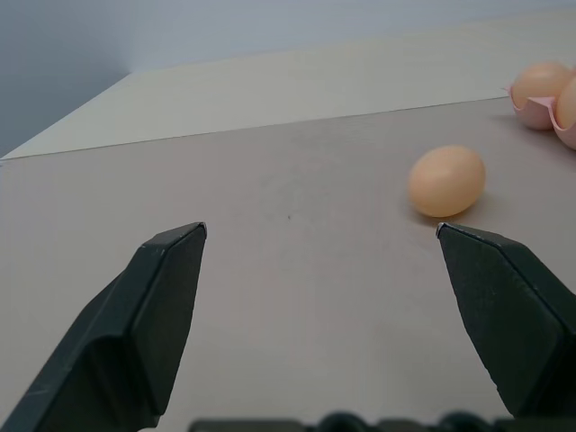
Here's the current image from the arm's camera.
what is distance of pixel column 560, row 291 to the camera
No need to be exact. 64 mm
Judge whether pixel column 561, row 399 lies more than 40 mm away from the camera. Return a boolean. True
How far away from the viewer does pixel column 116, row 209 sit? No need to be exact. 264 mm
Distance from pixel column 306, row 151 to pixel column 466, row 112? No need to be exact. 149 mm
Now find how far pixel column 561, row 399 is from pixel column 116, row 209. No need to be exact. 270 mm
From this vantage point, how far off is pixel column 494, row 310? No need to be exact. 76 mm
So is pixel column 565, row 310 further from the camera than 86 mm, would you say? Return a boolean. False
Depth to pixel column 466, row 112, please. No need to be exact. 313 mm
